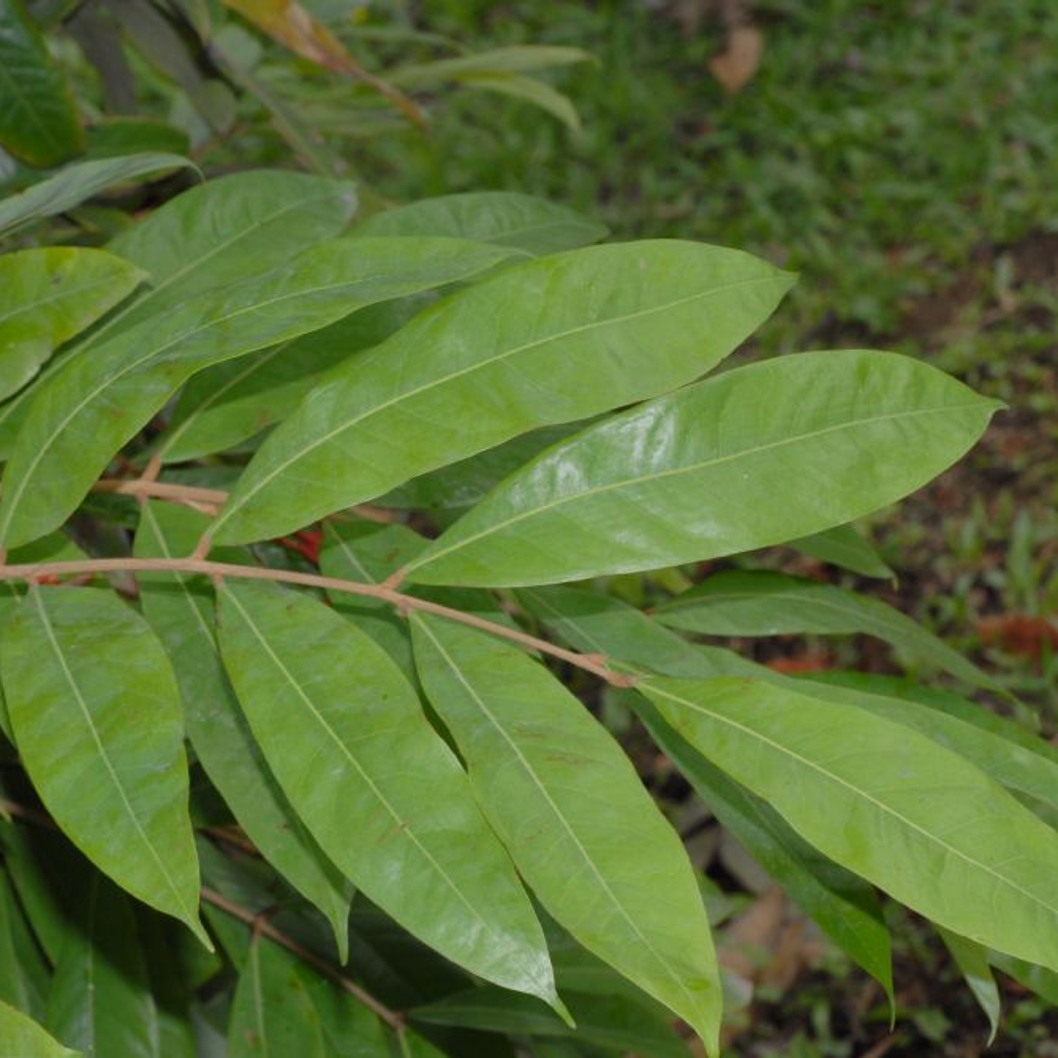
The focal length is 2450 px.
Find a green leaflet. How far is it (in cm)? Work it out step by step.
Location: (714, 468)
Opposite edges: (405, 573), (993, 402)
Span in pixels = √((993 − 405)² + (573 − 402)²) = 612 px
True span ≈ 12.9 cm
Distance from the camera = focal length × true span / span in pixels = 2450 × 12.9 / 612 = 51.6 cm
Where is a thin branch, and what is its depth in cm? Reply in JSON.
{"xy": [155, 565], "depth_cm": 55.9}
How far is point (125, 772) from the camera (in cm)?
52.2
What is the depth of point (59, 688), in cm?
54.0
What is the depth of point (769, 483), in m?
0.513
